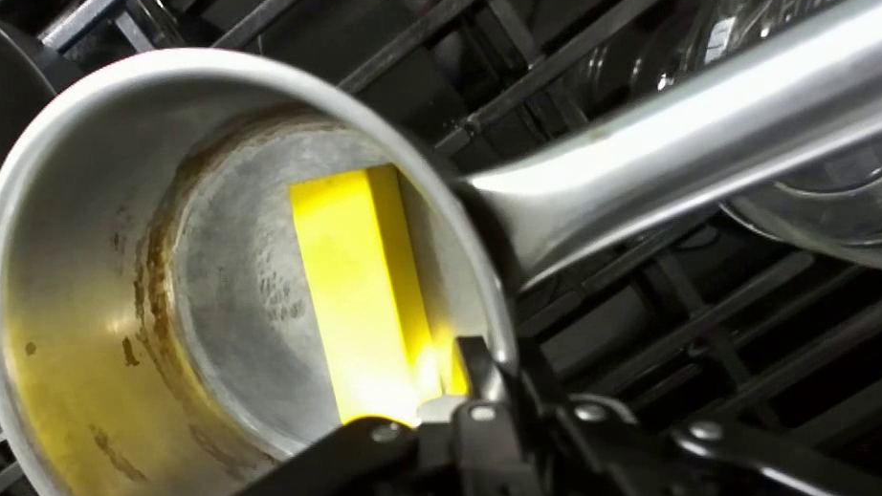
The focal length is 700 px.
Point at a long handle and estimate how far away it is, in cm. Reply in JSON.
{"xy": [870, 66], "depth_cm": 13.4}
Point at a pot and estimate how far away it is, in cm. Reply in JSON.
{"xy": [151, 357], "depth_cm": 24.7}
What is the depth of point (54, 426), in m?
0.21
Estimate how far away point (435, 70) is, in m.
0.34
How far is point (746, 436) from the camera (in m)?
0.12
